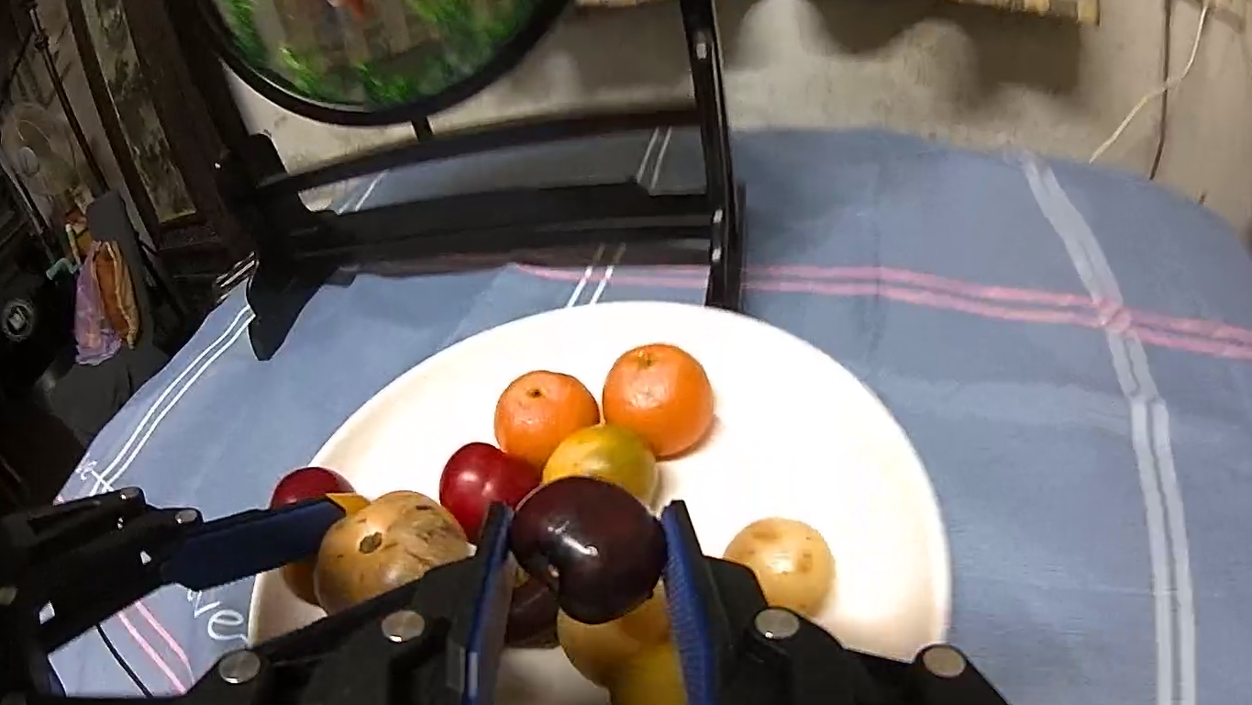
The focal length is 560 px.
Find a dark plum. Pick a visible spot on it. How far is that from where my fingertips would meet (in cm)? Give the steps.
Where the fingertips would meet: pixel (595, 532), depth ≈ 12.9 cm
Dark plum: pixel (590, 549), depth ≈ 10.6 cm
Ahead = object depth - fingertip depth = 10.6 - 12.9 = -2.3 cm
Right of the fingertips ≈ -0.1 cm
Down from the fingertips ≈ -0.3 cm
Straight-line distance = sqrt(ahead^2 + right^2 + down^2) = sqrt((-2.3)^2 + (-0.1)^2 + (-0.3)^2) = 2.3 cm
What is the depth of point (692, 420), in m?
0.218
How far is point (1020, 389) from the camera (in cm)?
19.9
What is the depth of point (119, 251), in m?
1.317
